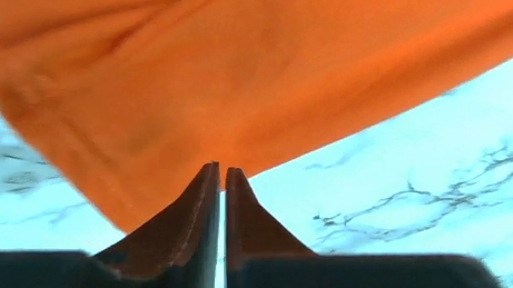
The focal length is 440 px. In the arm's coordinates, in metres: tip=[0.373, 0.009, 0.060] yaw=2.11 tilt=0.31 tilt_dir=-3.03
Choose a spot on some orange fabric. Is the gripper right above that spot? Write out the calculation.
Orange fabric: pixel (166, 12)
Where the gripper would land: (211, 112)
Gap right in the image ~ -0.014 m
Gap up in the image ~ 0.045 m
Image right, in the arm's axes = (cos(yaw), sin(yaw)) = (cos(2.11), sin(2.11)) = (-0.513, 0.858)
Image up, in the arm's axes = (-sin(yaw), cos(yaw)) = (-0.858, -0.513)
Move = gap right * image right + gap up * image up = -0.014 * (-0.513, 0.858) + 0.045 * (-0.858, -0.513) = (-0.031, -0.035) m
Goal = tip + move = (0.373, 0.009) + (-0.031, -0.035) = (0.342, -0.026) m
Distance to move = sqrt((-0.031)**2 + (-0.035)**2) = 0.047 m
Lined up (within 0.02 m)? 0.047 >= 0.02, so no
